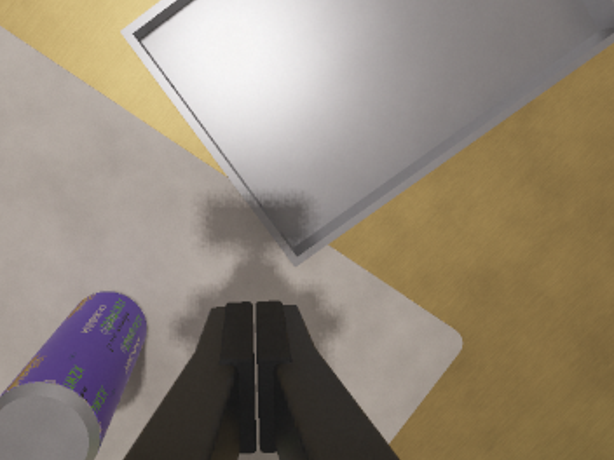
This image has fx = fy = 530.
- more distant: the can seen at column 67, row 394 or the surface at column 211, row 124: surface at column 211, row 124
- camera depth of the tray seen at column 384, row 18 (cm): 34.2
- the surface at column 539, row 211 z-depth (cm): 38.9
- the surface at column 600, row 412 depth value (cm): 43.1
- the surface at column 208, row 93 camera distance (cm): 33.8
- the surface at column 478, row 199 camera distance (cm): 38.2
